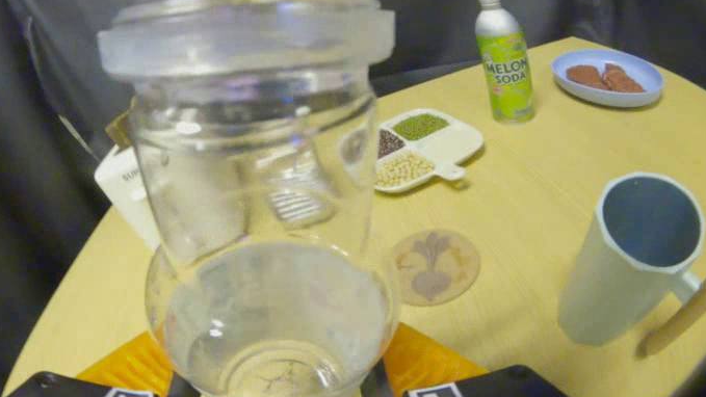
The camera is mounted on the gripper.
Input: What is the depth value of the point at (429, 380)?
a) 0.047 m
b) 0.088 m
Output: b
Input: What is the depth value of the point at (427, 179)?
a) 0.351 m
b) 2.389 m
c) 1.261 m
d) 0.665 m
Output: a
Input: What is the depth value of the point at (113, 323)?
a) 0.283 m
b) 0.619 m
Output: a
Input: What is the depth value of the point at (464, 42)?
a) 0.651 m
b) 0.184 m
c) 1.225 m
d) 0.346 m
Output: a
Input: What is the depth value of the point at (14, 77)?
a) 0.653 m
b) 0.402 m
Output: b
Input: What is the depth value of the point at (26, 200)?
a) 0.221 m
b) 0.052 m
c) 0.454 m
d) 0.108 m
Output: c
